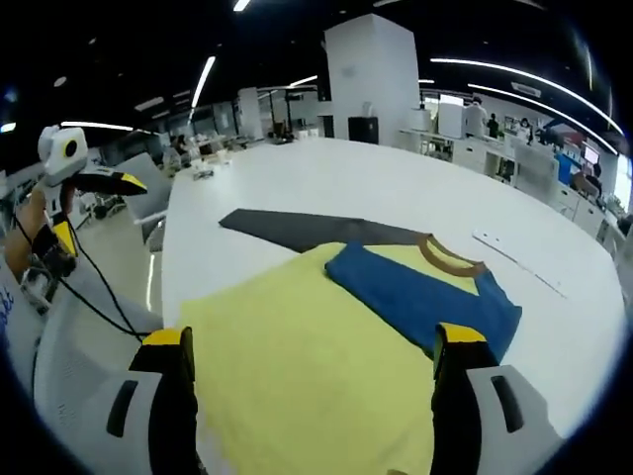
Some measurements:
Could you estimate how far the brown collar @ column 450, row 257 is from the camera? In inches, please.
Approximately 12.0 inches.
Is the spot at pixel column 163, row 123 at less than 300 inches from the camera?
Yes.
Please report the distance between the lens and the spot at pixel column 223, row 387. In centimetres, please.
The spot at pixel column 223, row 387 sits about 17.1 centimetres away.
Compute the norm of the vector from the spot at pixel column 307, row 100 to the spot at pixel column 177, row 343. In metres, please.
roughly 6.724 metres
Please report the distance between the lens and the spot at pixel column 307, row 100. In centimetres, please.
Roughly 533.0 centimetres from the viewpoint.
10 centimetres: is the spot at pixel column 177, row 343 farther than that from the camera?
No.
